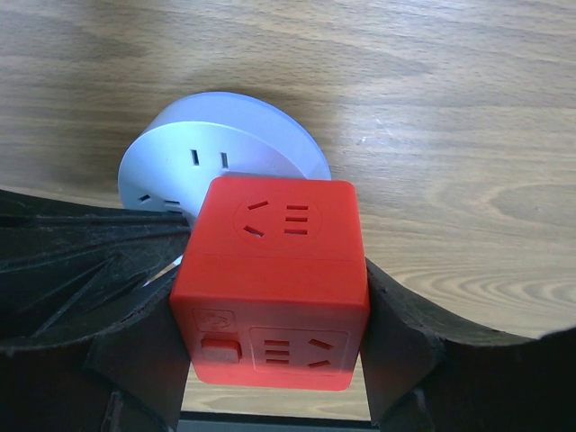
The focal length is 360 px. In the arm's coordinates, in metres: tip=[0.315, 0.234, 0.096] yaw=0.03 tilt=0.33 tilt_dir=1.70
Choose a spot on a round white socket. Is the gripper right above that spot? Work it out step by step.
Round white socket: at (209, 135)
Going straight down, the gripper lands at: (277, 264)
Error right in the picture: about -0.026 m
Error up in the picture: about 0.049 m
Picture right, in the arm's axes = (cos(yaw), sin(yaw)) = (cos(0.03), sin(0.03)) = (1.000, 0.030)
Picture up, in the arm's axes = (-sin(yaw), cos(yaw)) = (-0.030, 1.000)
Move = error right * picture right + error up * picture up = -0.026 * (1.000, 0.030) + 0.049 * (-0.030, 1.000) = (-0.027, 0.048) m
Goal = tip + move = (0.315, 0.234) + (-0.027, 0.048) = (0.288, 0.282) m
Length of the move = sqrt((-0.027)^2 + 0.048^2) = 0.055 m
Lined up (within 0.02 m)? 0.055 >= 0.02, so no
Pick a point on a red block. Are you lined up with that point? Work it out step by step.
Red block: at (268, 299)
Going straight down, the gripper lands at: (277, 264)
Error right in the picture: about 0.002 m
Error up in the picture: about 0.021 m (as if seen from straight overhead; perspective puts the point's pixel below the landing spot)
Picture right, in the arm's axes = (cos(yaw), sin(yaw)) = (cos(0.03), sin(0.03)) = (1.000, 0.030)
Picture up, in the arm's axes = (-sin(yaw), cos(yaw)) = (-0.030, 1.000)
Move = error right * picture right + error up * picture up = 0.002 * (1.000, 0.030) + 0.021 * (-0.030, 1.000) = (0.001, 0.021) m
Goal = tip + move = (0.315, 0.234) + (0.001, 0.021) = (0.316, 0.255) m
Length of the move = sqrt(0.001^2 + 0.021^2) = 0.021 m
Lined up (within 0.02 m)? 0.021 >= 0.02, so no
